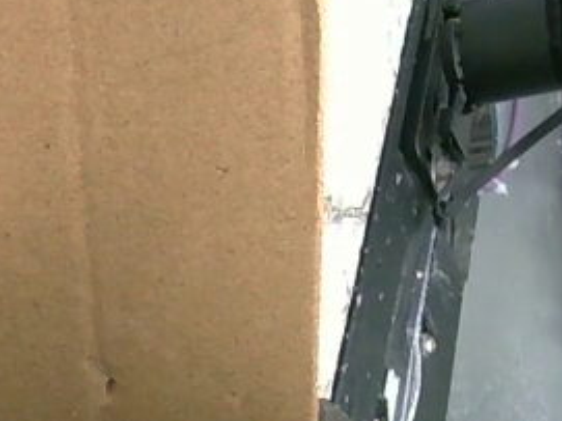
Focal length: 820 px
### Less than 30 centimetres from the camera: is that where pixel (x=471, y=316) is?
no

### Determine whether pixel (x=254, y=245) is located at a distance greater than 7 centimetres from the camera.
yes

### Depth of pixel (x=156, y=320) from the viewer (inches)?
around 4.0 inches

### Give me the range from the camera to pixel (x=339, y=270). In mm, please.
around 367 millimetres

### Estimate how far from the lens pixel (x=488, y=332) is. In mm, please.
around 548 millimetres

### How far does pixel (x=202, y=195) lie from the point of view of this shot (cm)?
around 9.8 centimetres

